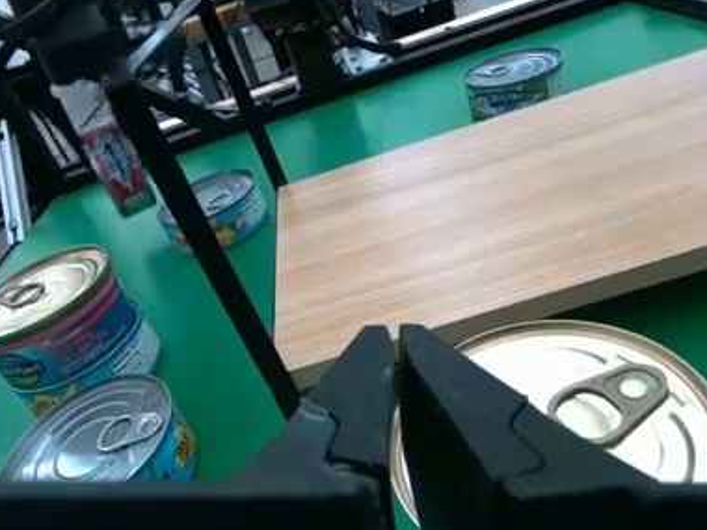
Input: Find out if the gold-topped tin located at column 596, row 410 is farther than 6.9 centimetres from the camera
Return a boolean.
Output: True
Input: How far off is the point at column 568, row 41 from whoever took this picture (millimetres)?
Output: About 687 millimetres.
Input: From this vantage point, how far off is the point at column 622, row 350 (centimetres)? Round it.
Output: The depth is 18 centimetres.
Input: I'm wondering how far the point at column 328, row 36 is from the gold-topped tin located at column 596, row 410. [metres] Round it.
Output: Around 0.63 metres, point to point.
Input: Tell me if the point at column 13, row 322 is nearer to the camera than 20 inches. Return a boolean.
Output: True
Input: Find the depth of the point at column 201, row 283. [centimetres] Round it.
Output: Depth: 47 centimetres.
